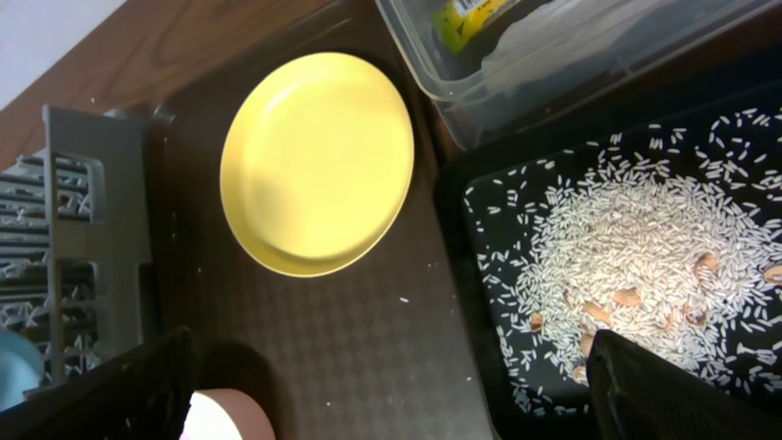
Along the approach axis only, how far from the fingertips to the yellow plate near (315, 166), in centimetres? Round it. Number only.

25

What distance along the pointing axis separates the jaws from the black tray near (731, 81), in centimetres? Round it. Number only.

17

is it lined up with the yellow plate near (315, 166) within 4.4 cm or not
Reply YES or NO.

NO

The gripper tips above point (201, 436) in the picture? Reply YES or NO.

YES

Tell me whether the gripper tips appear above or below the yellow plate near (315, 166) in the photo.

below

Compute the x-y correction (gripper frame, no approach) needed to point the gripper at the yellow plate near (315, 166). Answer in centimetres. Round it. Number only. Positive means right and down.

-6, 3

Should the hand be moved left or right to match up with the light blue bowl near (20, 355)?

left

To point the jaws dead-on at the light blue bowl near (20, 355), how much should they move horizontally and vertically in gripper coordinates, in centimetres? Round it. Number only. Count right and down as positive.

-31, 17

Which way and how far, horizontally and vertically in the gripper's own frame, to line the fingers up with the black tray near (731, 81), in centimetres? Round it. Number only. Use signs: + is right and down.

20, -5

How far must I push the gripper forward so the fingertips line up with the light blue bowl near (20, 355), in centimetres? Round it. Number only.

18

